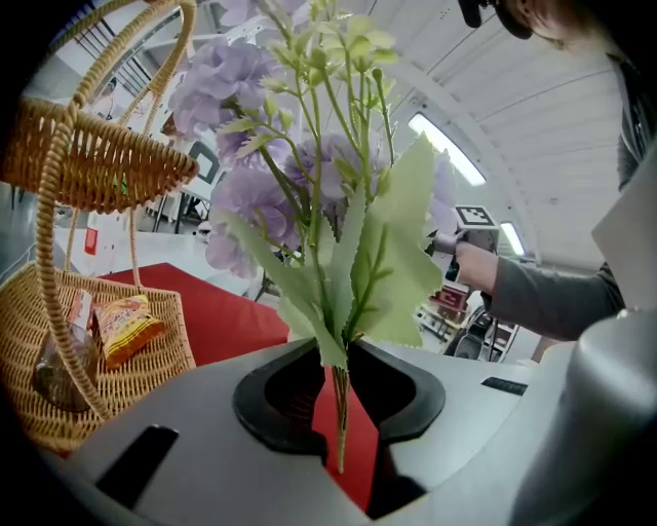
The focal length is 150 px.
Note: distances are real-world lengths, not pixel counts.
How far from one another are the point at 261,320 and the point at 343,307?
322mm

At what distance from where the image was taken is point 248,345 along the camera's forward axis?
0.250 m

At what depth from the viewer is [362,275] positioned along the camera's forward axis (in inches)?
3.78

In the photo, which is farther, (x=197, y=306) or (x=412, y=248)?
(x=197, y=306)

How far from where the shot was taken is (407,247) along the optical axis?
0.084 meters

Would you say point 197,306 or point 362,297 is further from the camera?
point 197,306

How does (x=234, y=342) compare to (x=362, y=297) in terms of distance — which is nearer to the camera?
(x=362, y=297)

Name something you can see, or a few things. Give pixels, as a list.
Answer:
- thin stems [339,411]
- purple blooms [256,194]

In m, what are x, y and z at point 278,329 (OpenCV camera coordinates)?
(-0.123, 0.155, 0.335)

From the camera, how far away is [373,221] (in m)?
0.091

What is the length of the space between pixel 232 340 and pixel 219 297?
0.150m

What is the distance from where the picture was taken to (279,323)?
1.191 feet

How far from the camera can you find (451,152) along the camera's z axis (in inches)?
48.50

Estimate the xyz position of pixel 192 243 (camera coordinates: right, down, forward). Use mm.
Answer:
(-1149, -154, 1028)

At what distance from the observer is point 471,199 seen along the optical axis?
7.053ft

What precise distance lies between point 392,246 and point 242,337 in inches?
12.29

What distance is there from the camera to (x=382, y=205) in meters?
0.088
